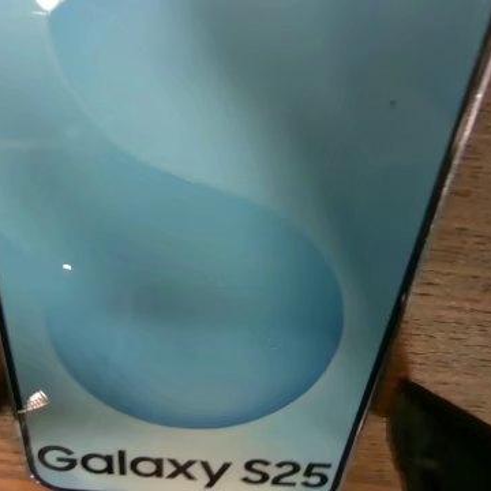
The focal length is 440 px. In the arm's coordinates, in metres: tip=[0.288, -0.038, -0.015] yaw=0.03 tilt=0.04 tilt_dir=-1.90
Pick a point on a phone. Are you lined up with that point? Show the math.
Phone: pixel (194, 205)
Spot straight below the gripper: (190, 404)
Gap right in the image ~ 0.000 m
Gap up in the image ~ 0.047 m
Image right, in the arm's axes = (cos(yaw), sin(yaw)) = (cos(0.03), sin(0.03)) = (1.000, 0.030)
Image up, in the arm's axes = (-sin(yaw), cos(yaw)) = (-0.030, 1.000)
Move = gap right * image right + gap up * image up = 0.000 * (1.000, 0.030) + 0.047 * (-0.030, 1.000) = (-0.001, 0.047) m
Goal = tip + move = (0.288, -0.038) + (-0.001, 0.047) = (0.287, 0.009) m
Distance to move = sqrt((-0.001)**2 + 0.047**2) = 0.047 m
Lined up (within 0.02 m)? 0.047 >= 0.02, so no
